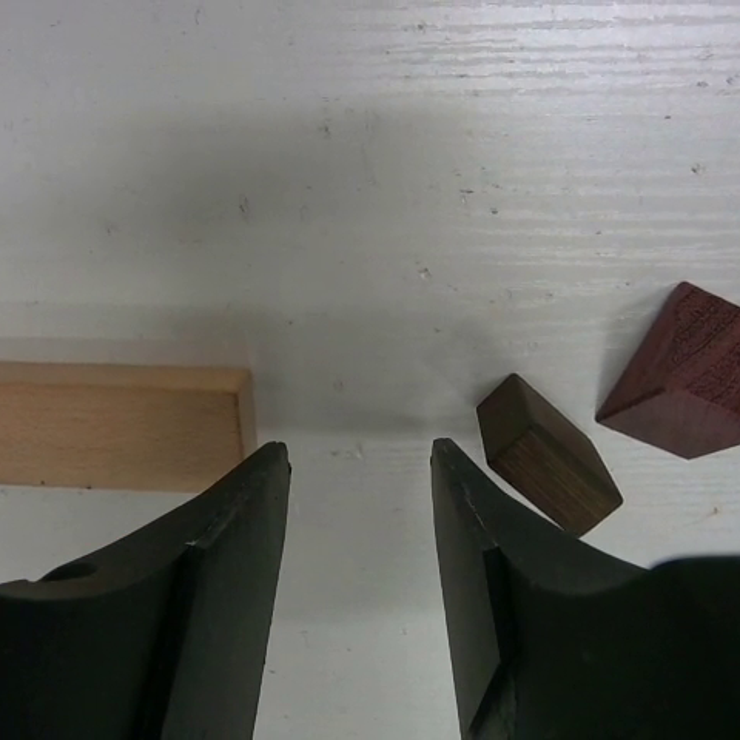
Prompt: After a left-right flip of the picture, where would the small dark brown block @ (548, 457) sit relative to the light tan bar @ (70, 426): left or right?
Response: left

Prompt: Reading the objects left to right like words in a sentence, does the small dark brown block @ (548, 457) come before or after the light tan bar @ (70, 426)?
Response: after

